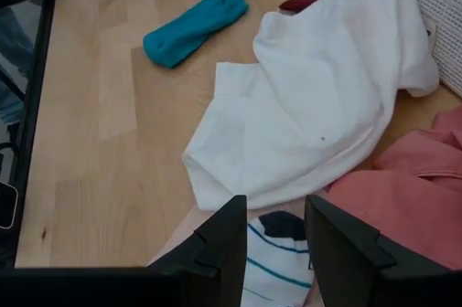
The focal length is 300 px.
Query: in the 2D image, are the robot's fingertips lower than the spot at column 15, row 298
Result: no
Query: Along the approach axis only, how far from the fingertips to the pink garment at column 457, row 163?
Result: around 88 mm
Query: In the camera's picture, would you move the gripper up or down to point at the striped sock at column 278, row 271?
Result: down
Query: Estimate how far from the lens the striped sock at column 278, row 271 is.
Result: around 193 mm
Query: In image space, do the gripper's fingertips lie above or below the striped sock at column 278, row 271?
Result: above
